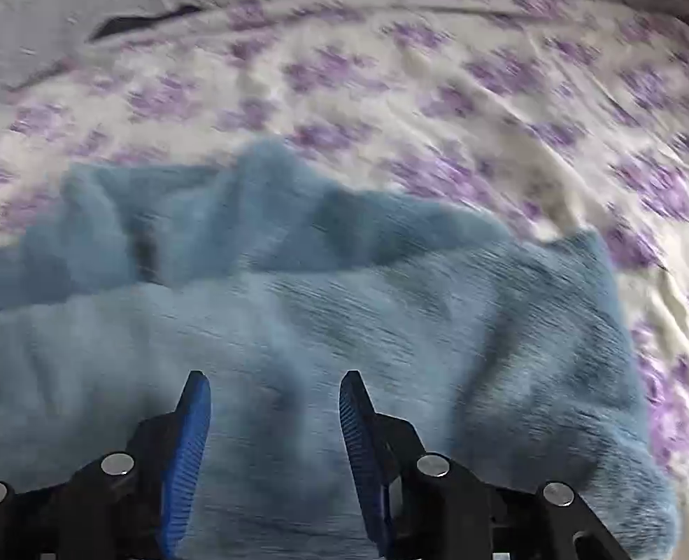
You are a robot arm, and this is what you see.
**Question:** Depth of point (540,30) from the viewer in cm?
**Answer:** approximately 34.1 cm

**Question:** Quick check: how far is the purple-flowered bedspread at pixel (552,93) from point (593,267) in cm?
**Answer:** approximately 21.3 cm

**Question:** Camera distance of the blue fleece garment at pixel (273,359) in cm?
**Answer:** approximately 15.6 cm

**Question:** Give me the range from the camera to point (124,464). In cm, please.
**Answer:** approximately 7.0 cm

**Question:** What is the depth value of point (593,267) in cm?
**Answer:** approximately 14.4 cm

